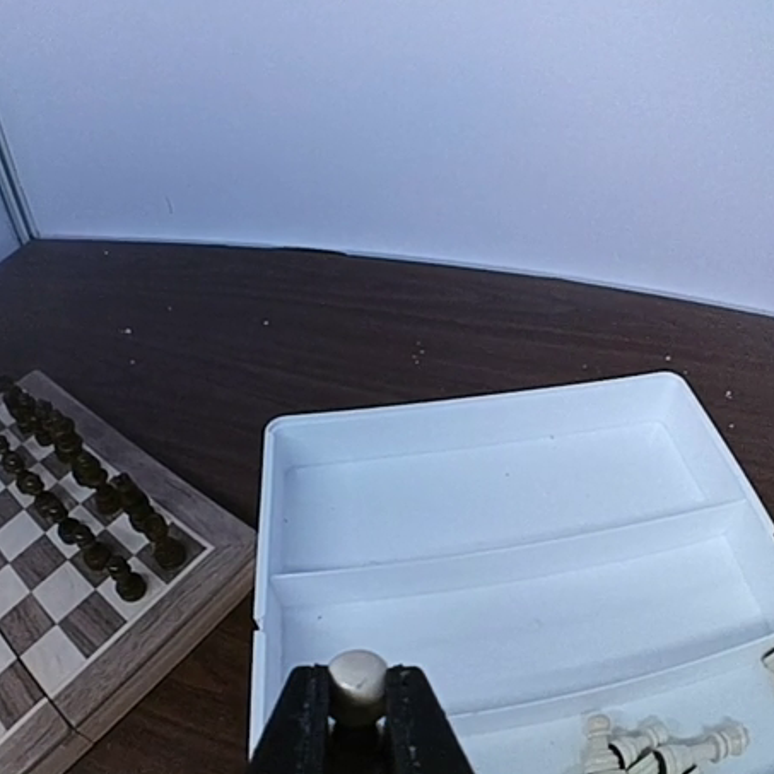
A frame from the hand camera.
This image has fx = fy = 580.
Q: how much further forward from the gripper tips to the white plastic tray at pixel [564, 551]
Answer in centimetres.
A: roughly 15.7cm
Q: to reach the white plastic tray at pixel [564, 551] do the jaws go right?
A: yes
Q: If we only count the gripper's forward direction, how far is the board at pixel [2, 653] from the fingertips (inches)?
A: roughly 4.2in
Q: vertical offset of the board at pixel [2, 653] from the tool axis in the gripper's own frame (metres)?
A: down 0.144m
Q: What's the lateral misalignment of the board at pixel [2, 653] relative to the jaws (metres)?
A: left 0.185m
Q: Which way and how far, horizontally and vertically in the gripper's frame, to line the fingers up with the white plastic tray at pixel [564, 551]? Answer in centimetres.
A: right 11.0cm and down 10.2cm
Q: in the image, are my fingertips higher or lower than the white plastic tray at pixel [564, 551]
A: lower
